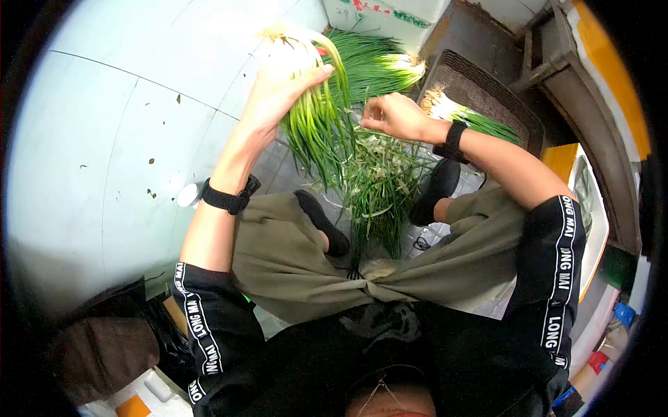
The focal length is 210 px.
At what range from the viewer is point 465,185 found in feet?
2.378

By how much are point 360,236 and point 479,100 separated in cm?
76.6

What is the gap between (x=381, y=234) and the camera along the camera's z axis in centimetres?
75.7

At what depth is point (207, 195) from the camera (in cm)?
22.9

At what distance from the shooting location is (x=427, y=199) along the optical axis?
0.729 metres

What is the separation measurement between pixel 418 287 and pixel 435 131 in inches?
10.79

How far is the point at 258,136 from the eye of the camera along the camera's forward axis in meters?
0.223

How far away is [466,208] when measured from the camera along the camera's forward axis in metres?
0.385

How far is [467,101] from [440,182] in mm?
373

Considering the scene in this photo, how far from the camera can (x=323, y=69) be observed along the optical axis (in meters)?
0.219

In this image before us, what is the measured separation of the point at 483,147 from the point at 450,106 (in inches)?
22.20

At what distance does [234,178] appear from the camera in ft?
0.769

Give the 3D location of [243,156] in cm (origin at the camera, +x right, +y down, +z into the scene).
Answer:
(-10.2, -6.0, 22.7)

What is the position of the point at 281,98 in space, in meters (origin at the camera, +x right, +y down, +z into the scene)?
(-0.056, -0.123, 0.212)

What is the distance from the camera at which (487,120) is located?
2.088ft

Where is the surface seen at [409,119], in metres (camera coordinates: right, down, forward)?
(0.125, -0.141, 0.301)
